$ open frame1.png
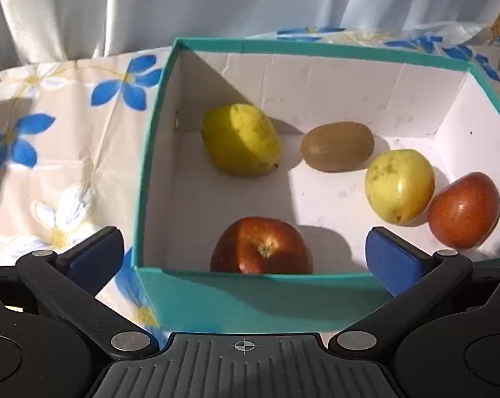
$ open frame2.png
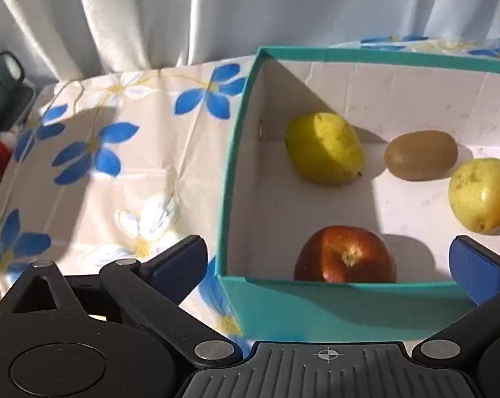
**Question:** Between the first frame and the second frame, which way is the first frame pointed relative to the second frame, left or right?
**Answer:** right

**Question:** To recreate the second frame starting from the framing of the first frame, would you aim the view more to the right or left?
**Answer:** left

